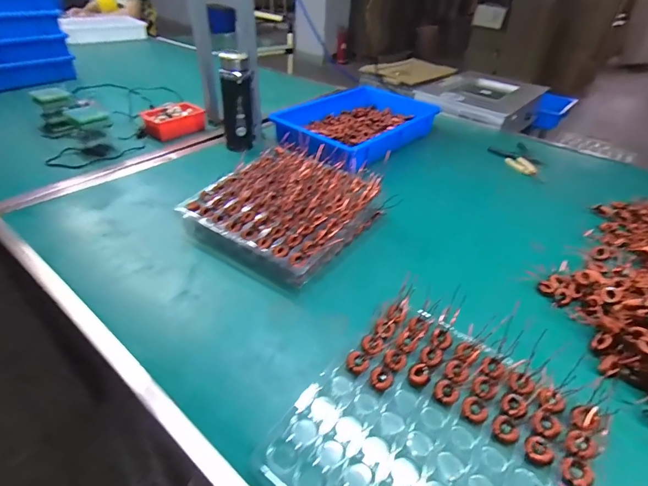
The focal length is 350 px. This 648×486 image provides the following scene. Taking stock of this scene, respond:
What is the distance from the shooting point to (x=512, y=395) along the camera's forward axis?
1.357 feet

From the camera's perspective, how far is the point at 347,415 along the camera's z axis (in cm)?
38.9

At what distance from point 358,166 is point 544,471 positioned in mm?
544

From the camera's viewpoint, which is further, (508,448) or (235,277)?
(235,277)

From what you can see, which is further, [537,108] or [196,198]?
[537,108]

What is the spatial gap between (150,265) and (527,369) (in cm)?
54.9

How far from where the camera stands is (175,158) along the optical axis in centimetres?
90.8

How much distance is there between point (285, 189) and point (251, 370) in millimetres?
347

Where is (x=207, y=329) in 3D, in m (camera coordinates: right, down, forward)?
(-0.159, 0.118, 0.483)

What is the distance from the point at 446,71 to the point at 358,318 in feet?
4.826

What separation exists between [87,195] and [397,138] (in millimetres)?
727

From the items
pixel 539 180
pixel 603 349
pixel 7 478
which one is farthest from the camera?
pixel 7 478

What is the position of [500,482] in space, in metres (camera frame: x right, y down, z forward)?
(0.176, 0.238, 0.352)

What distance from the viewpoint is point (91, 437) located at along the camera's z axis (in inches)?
45.46

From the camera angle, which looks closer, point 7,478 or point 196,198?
point 196,198

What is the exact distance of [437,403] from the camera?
406 mm

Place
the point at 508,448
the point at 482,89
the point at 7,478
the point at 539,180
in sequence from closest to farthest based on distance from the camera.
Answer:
the point at 508,448 → the point at 539,180 → the point at 7,478 → the point at 482,89

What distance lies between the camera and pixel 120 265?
0.547 m

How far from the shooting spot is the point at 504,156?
3.159 ft

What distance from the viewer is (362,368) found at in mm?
433

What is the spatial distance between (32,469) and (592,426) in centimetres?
143.4

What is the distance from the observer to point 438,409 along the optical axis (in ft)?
1.318

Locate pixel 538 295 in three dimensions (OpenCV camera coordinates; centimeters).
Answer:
(33.6, 8.2, 55.3)
